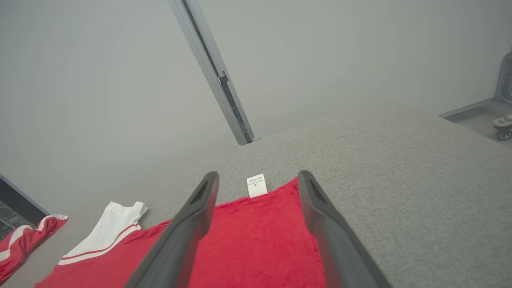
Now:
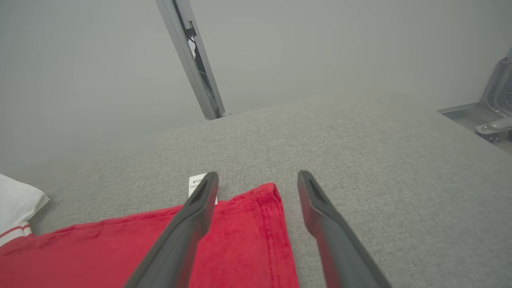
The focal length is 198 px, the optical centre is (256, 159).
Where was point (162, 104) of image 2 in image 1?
[203, 137]
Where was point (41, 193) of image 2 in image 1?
[142, 203]
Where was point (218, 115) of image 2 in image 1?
[249, 140]
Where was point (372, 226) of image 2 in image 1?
[373, 195]
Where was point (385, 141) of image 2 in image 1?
[383, 141]
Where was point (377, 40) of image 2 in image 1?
[379, 60]
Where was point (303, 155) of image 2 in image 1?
[322, 158]
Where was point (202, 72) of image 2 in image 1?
[234, 107]
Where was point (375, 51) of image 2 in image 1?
[379, 69]
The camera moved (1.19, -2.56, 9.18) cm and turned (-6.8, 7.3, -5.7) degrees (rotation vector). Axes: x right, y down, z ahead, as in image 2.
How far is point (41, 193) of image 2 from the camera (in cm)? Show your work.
Same point in image 1: (142, 203)
Lens distortion: too large to triangulate
Depth by eye ≈ 22.6 cm
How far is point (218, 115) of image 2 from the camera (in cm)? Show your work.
Same point in image 1: (249, 140)
Lens distortion: small
With the camera's turn undone = (249, 140) rotated by (6.8, -7.3, 5.7) degrees = (226, 114)
Disparity in x = 226 − 218 = 8 px, too small to triangulate
Depth by eye ≈ 64.0 cm
